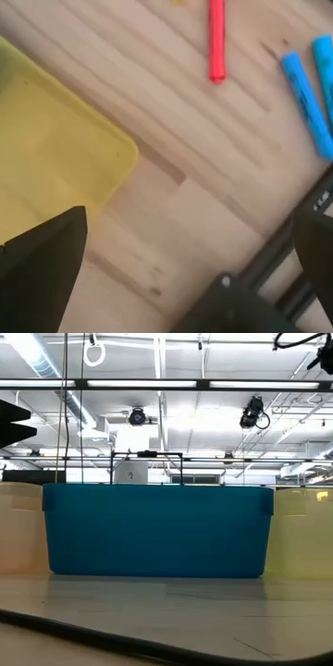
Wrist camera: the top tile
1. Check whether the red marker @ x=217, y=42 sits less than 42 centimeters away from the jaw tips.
Yes
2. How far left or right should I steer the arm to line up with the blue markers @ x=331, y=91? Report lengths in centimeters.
16.9 right
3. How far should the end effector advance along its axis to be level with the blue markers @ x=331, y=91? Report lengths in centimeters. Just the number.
22.8
